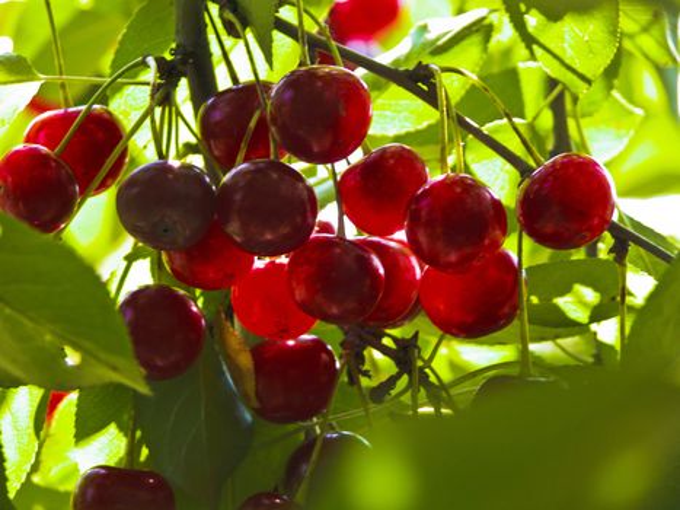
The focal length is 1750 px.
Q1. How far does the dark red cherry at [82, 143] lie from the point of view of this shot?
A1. 34.8 centimetres

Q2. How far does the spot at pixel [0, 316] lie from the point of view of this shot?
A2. 26.1 centimetres

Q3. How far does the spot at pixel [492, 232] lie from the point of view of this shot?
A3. 31.6 centimetres

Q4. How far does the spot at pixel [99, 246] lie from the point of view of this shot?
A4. 45.8 centimetres

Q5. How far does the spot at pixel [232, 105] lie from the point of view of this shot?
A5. 32.7 centimetres

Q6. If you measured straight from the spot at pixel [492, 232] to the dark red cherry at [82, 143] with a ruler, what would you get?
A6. 8.7 centimetres

